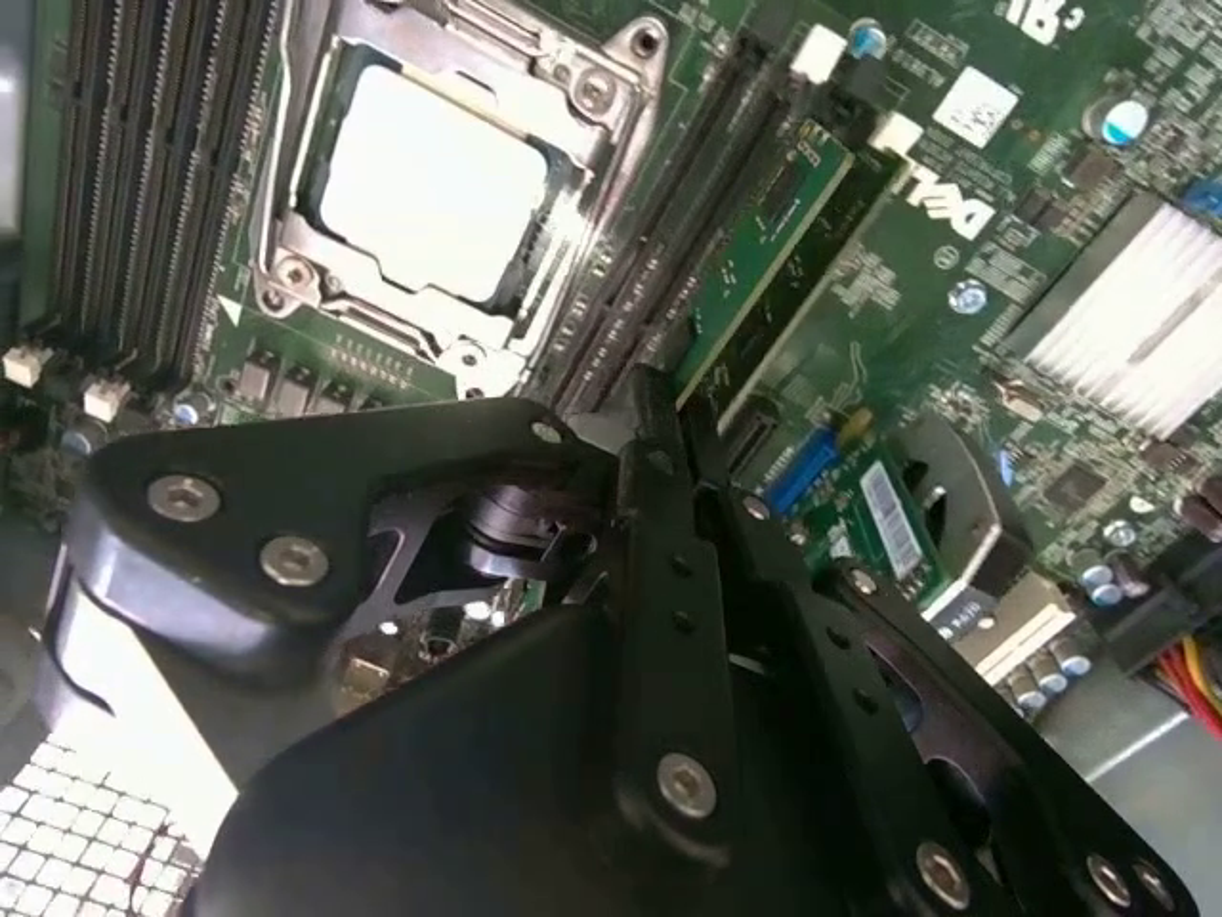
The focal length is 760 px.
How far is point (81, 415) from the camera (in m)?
0.215
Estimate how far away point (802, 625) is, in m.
0.095
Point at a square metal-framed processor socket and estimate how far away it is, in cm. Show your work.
Pixel: (455, 151)
Opposite edges: (263, 161), (614, 215)
Apparent span = sqrt((614 - 263)^2 + (215 - 161)^2) = 355 px
Physical span ≈ 8.1 cm
Depth = focal length * physical span / apparent span = 760 * 8.1 / 355 = 17.3 cm
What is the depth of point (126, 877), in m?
0.183
